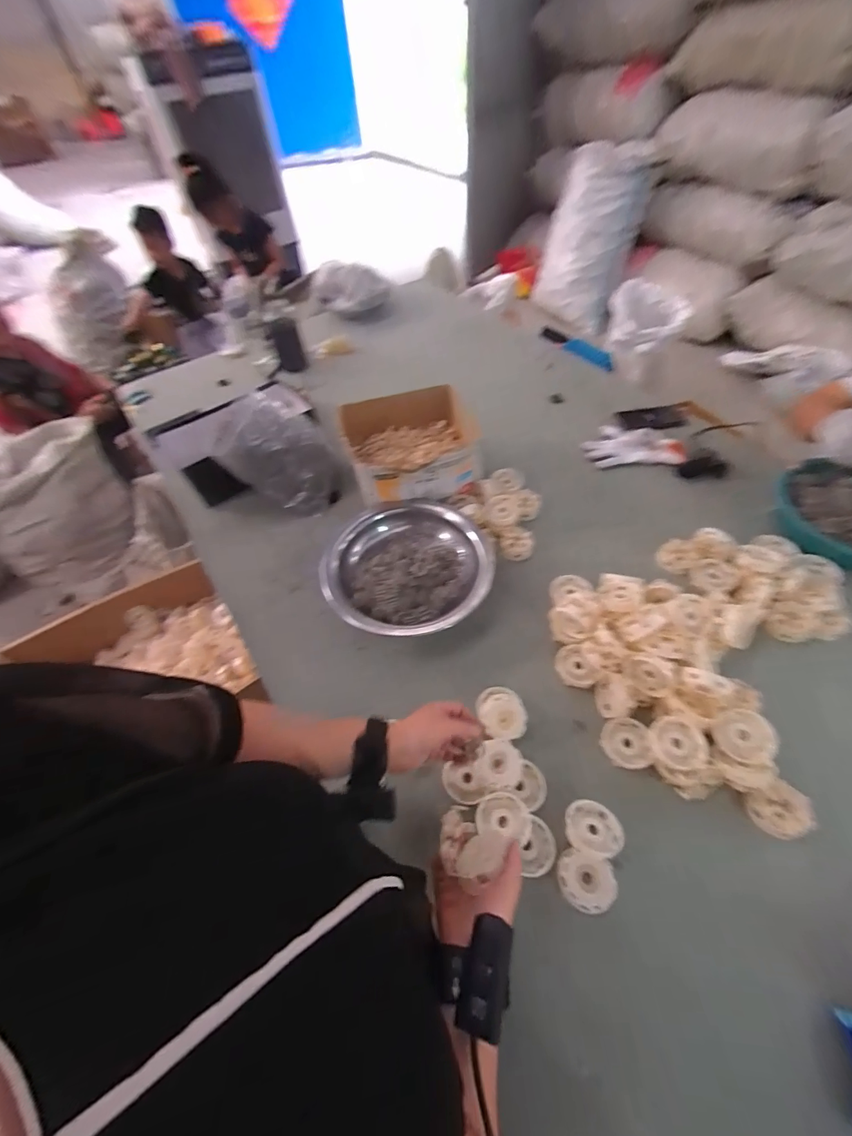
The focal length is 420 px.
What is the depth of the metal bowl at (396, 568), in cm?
78.6
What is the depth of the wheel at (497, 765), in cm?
60.3
